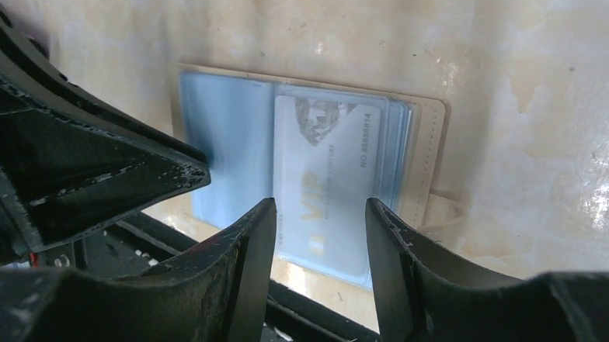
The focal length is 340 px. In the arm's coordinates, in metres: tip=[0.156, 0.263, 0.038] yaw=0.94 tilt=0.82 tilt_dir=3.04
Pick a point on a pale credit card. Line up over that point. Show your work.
Pale credit card: at (325, 130)
Spot straight below the gripper: (340, 193)
Offset right in the image ≈ -0.007 m
Offset up in the image ≈ 0.030 m
Image right, in the arm's axes = (cos(yaw), sin(yaw)) = (cos(0.94), sin(0.94)) = (0.590, 0.808)
Image up, in the arm's axes = (-sin(yaw), cos(yaw)) = (-0.808, 0.590)
Move = offset right * image right + offset up * image up = -0.007 * (0.590, 0.808) + 0.030 * (-0.808, 0.590) = (-0.028, 0.012) m
New position = tip + move = (0.156, 0.263) + (-0.028, 0.012) = (0.128, 0.275) m
Distance to move = sqrt((-0.028)^2 + 0.012^2) = 0.030 m
Lined up before the move (within 0.02 m)? 0.030 >= 0.02, so no
